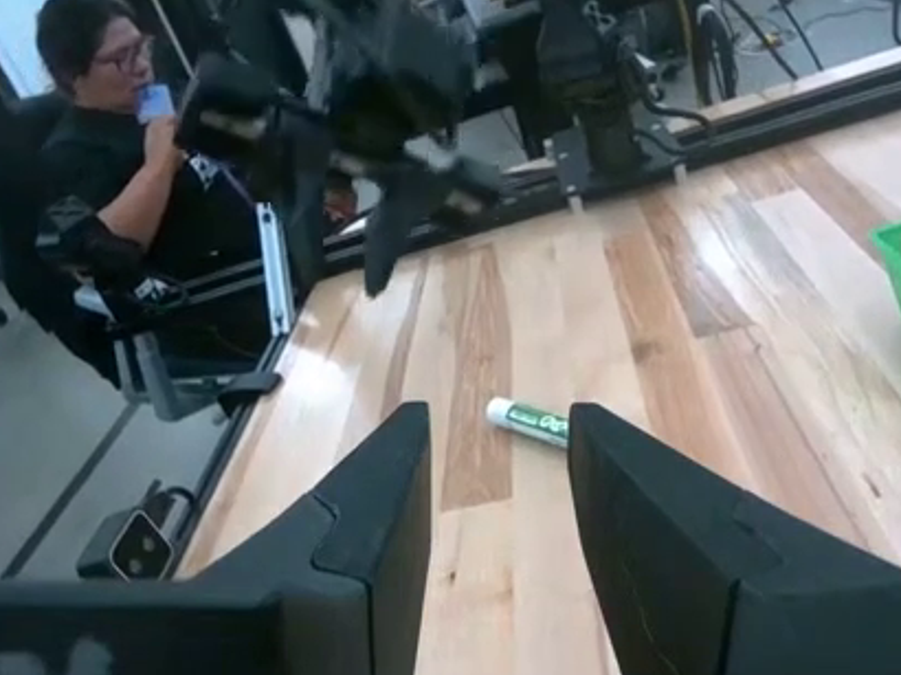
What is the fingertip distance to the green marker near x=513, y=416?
0.357 m.
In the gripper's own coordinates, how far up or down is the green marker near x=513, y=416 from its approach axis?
Down: 0.174 m.
